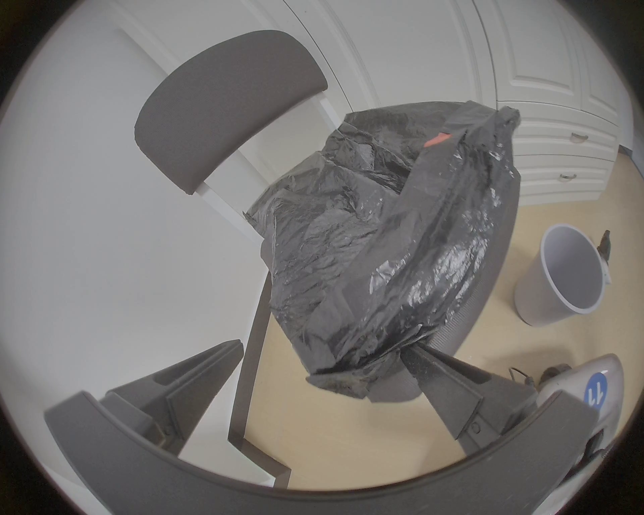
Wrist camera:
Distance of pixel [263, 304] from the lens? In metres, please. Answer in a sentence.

That's 0.82 m.

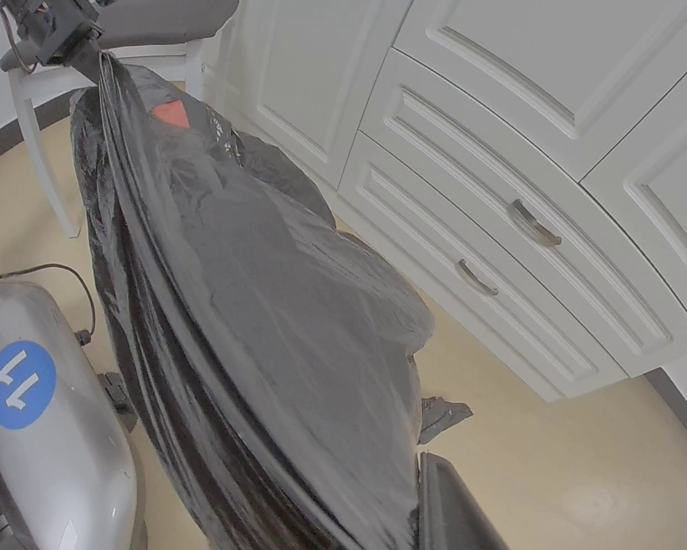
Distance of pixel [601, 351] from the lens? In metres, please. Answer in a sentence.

That's 0.43 m.

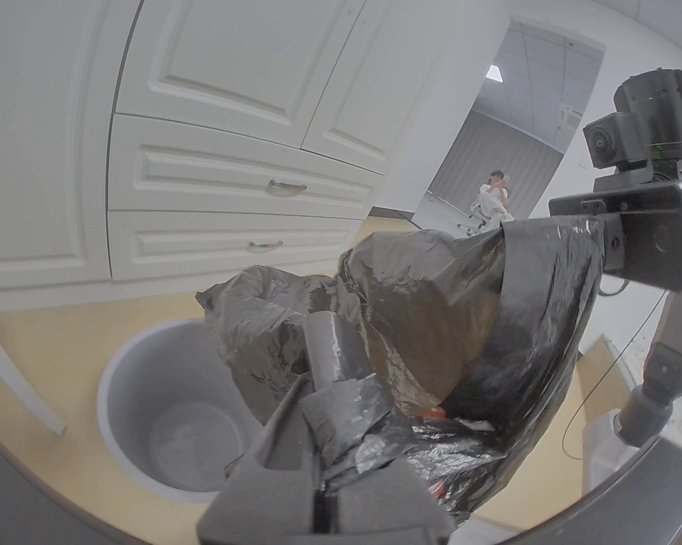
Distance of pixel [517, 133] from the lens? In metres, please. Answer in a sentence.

That's 4.30 m.

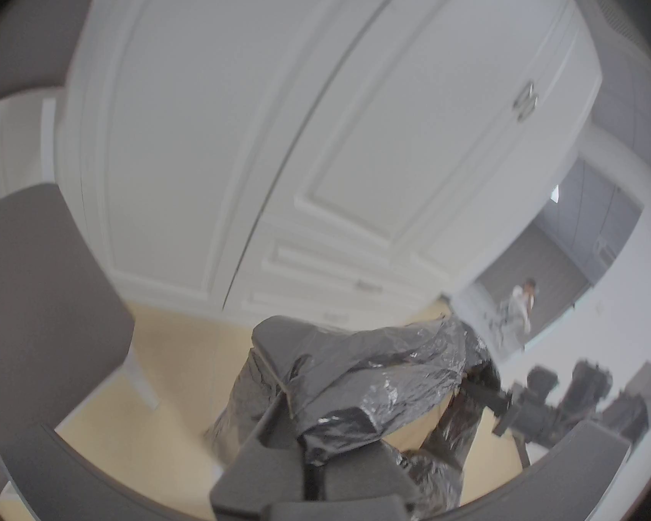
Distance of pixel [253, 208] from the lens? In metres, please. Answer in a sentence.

That's 0.38 m.

